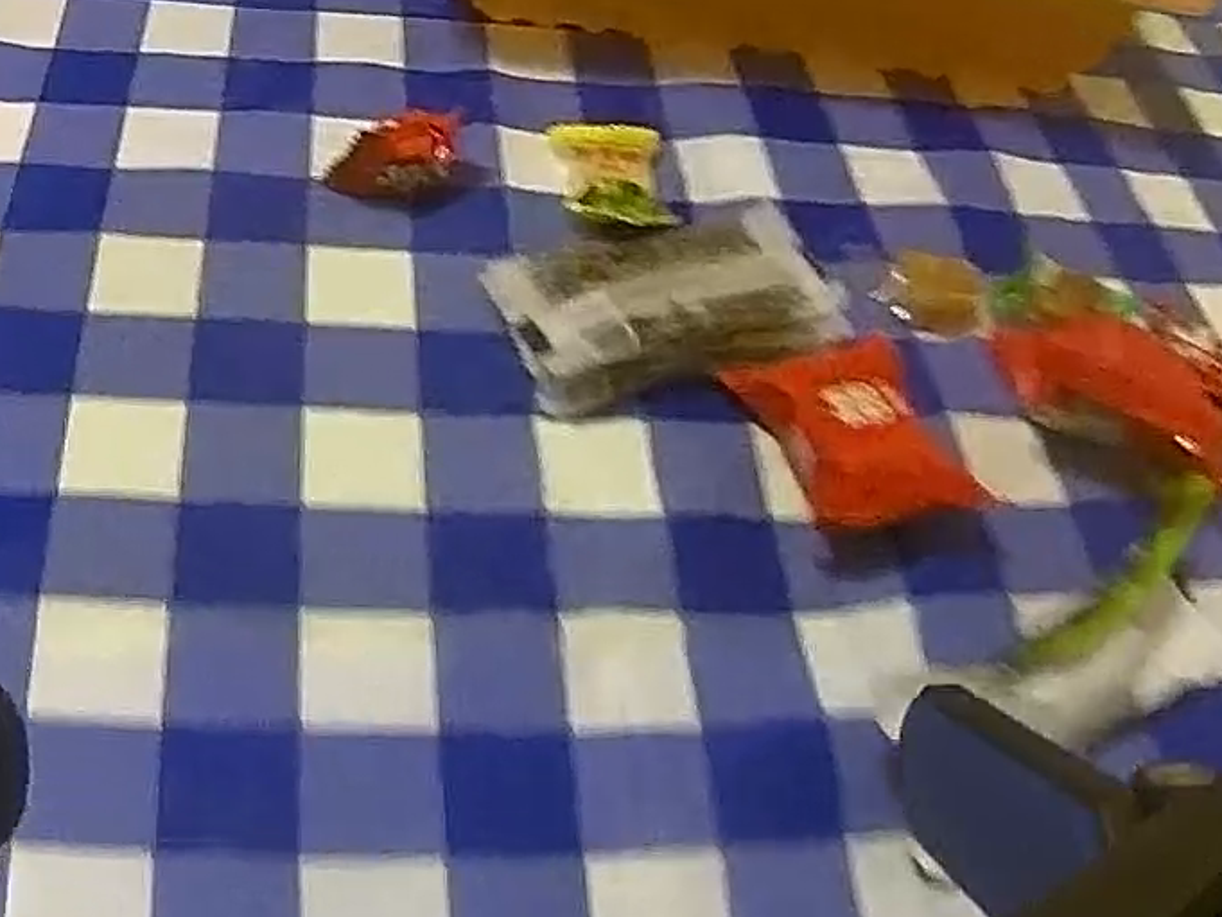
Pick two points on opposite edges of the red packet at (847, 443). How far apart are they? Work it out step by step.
True size ≈ 3.3 cm
Opposite edges: (796, 476), (913, 402)
Size in the image = sqrt((913 - 796)^2 + (476 - 402)^2) = 138 px
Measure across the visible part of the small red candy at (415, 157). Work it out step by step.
True size ≈ 3.4 cm
Opposite edges: (338, 157), (460, 157)
Size in the image = 460 - 338 = 122 px
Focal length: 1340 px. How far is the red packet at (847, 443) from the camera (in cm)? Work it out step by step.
Distance = focal length * true size / size in the image = 1340 * 3.3 / 138 = 32.0 cm
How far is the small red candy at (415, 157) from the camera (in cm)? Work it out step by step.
Distance = focal length * true size / size in the image = 1340 * 3.4 / 122 = 37.3 cm
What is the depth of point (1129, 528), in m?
0.319
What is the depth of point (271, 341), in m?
0.330
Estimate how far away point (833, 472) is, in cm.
29.4
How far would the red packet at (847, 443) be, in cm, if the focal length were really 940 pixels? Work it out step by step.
Distance = focal length * true size / size in the image = 940 * 3.3 / 138 = 22.5 cm
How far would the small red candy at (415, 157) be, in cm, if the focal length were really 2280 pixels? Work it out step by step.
Distance = focal length * true size / size in the image = 2280 * 3.4 / 122 = 63.5 cm
